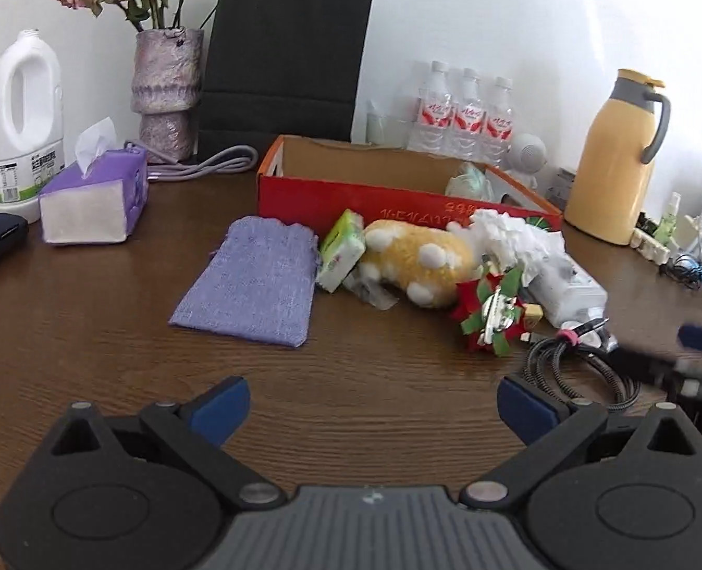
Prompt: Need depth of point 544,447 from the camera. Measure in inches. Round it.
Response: The camera is 3 inches from point 544,447.

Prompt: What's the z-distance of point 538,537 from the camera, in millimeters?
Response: It's about 44 millimeters away.

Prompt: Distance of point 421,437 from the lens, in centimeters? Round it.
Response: About 20 centimeters.

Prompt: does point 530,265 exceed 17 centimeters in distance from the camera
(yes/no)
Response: Yes.

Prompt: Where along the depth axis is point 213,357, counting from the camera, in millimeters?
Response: Point 213,357 sits about 232 millimeters away.

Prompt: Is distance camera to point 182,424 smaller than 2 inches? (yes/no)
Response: No.

